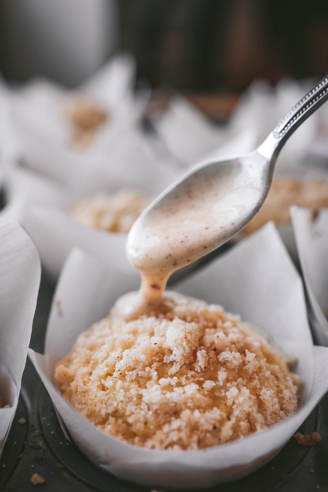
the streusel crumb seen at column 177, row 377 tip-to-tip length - 0.068m
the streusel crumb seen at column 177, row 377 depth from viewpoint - 0.166m
